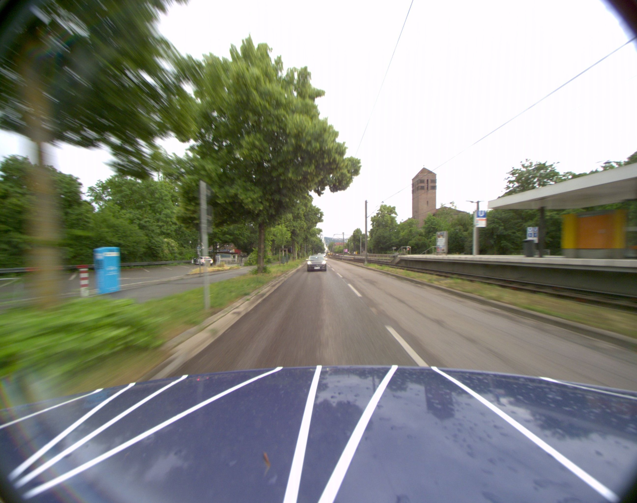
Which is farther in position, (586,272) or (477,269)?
(477,269)

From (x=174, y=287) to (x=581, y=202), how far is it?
18.5 metres

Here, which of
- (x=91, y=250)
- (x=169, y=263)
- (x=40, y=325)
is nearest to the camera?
(x=40, y=325)

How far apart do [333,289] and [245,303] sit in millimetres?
4331

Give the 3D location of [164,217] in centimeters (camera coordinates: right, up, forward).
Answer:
(-2570, 611, 3712)

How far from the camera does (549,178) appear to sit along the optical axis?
35461 mm

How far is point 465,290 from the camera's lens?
811 centimetres

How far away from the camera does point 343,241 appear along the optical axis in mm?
69479

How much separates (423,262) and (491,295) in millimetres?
13537

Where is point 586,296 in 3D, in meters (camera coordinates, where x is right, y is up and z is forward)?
(8.39, -1.34, 7.02)

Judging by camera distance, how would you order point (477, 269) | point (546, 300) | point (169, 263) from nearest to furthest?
point (546, 300) < point (477, 269) < point (169, 263)

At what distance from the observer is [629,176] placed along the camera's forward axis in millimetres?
6749

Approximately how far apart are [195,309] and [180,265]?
34.2 meters

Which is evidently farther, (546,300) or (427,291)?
(427,291)

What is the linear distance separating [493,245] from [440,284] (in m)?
36.8

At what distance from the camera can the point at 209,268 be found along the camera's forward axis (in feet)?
73.7

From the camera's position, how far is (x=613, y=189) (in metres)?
7.47

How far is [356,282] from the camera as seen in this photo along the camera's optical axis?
12.3 m

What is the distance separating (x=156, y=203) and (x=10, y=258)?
25.3m

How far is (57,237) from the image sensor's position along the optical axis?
62.9 feet

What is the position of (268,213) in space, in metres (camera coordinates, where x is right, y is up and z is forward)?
(-2.77, 2.23, 12.19)

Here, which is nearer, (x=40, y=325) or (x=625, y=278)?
(x=40, y=325)

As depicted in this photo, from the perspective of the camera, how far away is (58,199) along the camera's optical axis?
18.3 metres
